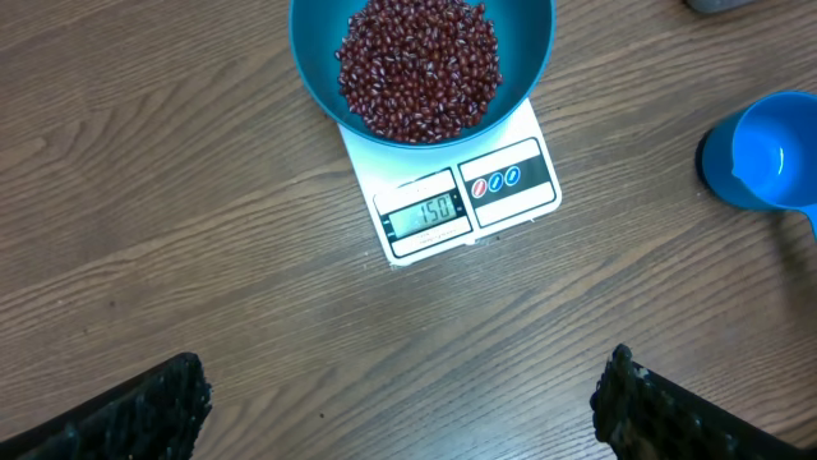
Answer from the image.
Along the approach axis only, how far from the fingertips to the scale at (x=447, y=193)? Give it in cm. That'd be 24.6 cm.
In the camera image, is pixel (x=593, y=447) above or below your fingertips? Pixel (x=593, y=447) appears below the fingertips in the camera image.
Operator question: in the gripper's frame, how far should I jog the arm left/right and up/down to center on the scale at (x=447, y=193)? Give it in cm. It's 3.1 cm right and 4.9 cm down in the gripper's frame.
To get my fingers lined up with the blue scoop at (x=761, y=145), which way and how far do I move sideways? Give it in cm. It's 29.8 cm right.
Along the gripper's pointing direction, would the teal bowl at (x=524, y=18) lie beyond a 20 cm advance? yep
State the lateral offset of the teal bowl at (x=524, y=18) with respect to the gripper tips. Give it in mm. Maybe 81 mm right.
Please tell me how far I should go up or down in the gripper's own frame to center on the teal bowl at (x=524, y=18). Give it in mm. Move 79 mm up.
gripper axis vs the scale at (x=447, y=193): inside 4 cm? nope
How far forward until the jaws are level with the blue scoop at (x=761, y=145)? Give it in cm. 27.4 cm from the fingertips.
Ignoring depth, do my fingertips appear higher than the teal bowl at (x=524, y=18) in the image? Nope.
